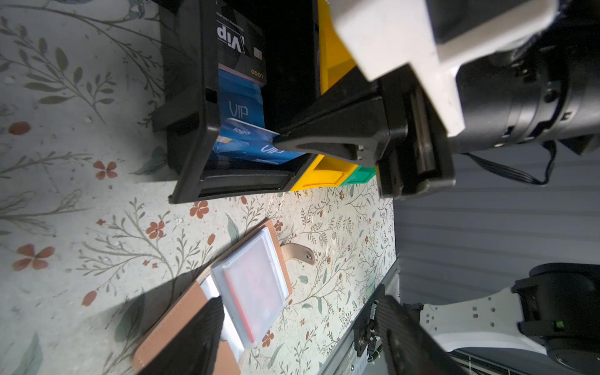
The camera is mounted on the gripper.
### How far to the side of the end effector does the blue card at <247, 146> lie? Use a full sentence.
The lateral shift required before the jaws line up with the blue card at <247, 146> is 3.8 centimetres to the left.

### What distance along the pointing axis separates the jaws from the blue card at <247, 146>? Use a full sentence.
The approach-axis offset between the TCP and the blue card at <247, 146> is 9.7 centimetres.

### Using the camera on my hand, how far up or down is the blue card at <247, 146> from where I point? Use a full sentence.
To line the gripper up with the blue card at <247, 146> in its own frame, it must move 4.2 centimetres up.

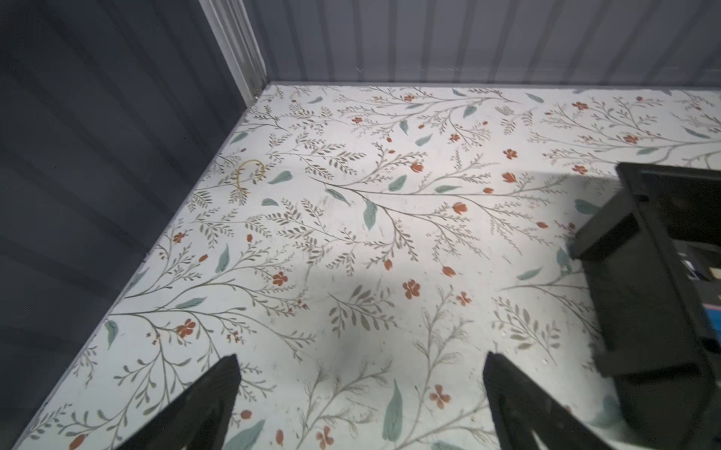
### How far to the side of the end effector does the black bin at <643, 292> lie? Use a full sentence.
The lateral shift required before the jaws line up with the black bin at <643, 292> is 18.4 centimetres to the right.

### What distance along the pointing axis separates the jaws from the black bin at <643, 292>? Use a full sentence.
The approach-axis offset between the TCP and the black bin at <643, 292> is 6.3 centimetres.

